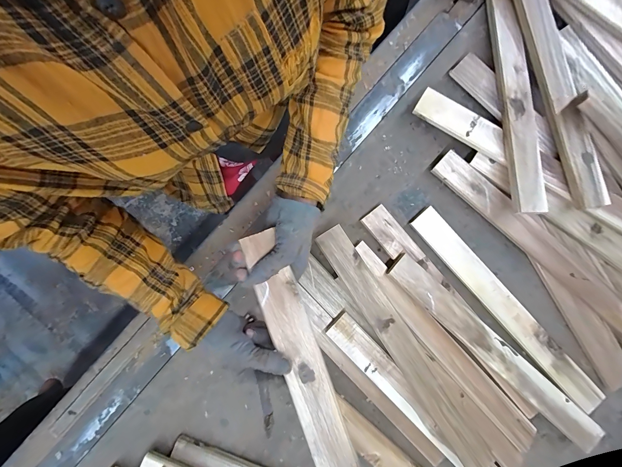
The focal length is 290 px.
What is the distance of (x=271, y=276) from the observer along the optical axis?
346mm

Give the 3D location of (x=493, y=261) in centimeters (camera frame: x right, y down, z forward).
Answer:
(33.9, 5.3, 54.1)

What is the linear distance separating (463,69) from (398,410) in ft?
2.025

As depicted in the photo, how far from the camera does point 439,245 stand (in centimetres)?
53.2

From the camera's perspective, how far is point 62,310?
4.172 ft

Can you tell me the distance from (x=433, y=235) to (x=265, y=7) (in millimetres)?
461

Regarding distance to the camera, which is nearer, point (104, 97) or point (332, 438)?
point (104, 97)

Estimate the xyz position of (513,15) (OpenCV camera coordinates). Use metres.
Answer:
(0.365, -0.393, 0.527)

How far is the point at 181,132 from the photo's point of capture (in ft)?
0.692

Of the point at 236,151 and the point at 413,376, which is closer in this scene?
the point at 236,151

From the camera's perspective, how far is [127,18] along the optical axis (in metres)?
0.152

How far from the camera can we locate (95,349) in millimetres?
1249

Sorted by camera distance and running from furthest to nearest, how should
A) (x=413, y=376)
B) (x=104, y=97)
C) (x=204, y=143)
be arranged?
(x=413, y=376)
(x=204, y=143)
(x=104, y=97)

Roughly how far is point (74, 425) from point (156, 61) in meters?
0.634

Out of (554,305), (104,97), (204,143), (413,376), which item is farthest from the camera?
(554,305)

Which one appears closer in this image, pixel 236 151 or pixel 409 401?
pixel 236 151

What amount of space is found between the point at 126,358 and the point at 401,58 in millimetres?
736

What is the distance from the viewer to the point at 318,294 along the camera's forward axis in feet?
1.712

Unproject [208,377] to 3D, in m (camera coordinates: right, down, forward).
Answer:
(-0.183, 0.256, 0.521)

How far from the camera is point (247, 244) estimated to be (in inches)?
14.24

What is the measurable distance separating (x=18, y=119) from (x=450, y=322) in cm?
57.5

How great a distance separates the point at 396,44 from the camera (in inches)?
21.93

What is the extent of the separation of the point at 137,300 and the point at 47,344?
4.457 ft
